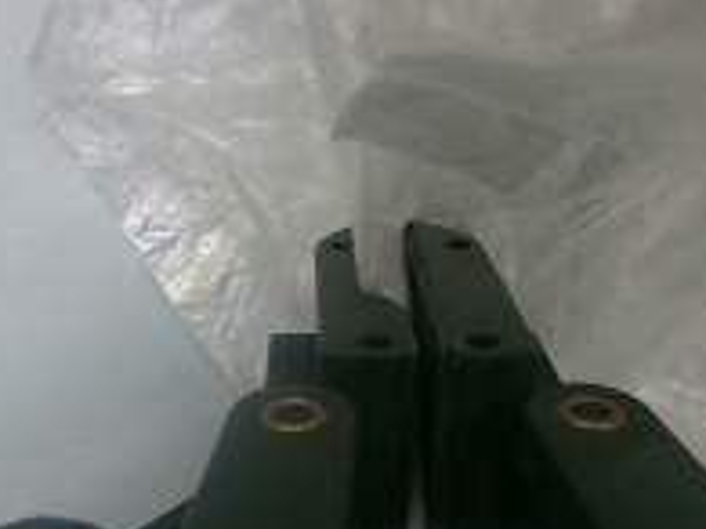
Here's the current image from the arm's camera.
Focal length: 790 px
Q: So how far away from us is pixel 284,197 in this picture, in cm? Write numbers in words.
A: twelve centimetres
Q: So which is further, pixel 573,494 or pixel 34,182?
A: pixel 34,182
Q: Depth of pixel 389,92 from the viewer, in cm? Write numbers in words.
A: twelve centimetres
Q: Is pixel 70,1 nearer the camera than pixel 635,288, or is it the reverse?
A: pixel 635,288
